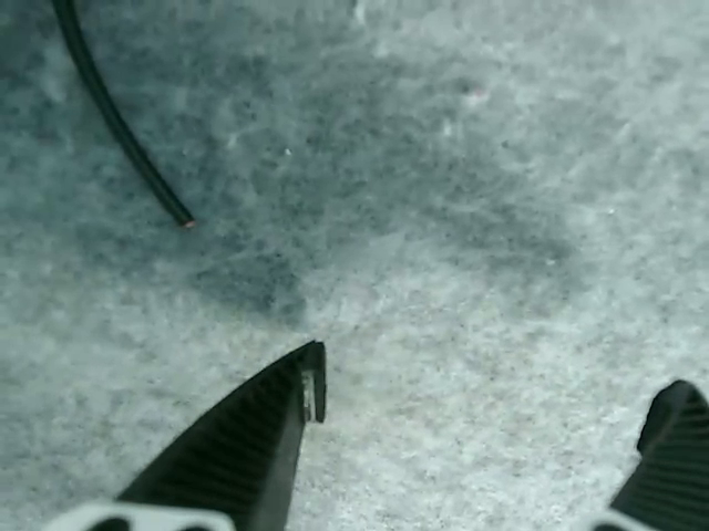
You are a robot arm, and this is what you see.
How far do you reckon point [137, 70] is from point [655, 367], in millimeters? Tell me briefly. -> Straight-line distance, point [137, 70] to point [655, 367]: 163mm.
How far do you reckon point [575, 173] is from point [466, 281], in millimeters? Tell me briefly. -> Straight-line distance, point [575, 173] to point [466, 281]: 40mm.
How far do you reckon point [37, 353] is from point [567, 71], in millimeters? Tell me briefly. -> Straight-line distance, point [37, 353] to point [567, 71]: 165mm.
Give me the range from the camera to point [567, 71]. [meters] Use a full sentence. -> The distance from the camera to point [567, 71] is 0.12m.
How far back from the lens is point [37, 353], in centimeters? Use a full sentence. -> Point [37, 353] is at a depth of 15cm.
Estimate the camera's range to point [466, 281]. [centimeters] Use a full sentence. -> Relative to the camera, point [466, 281] sits at a depth of 14cm.
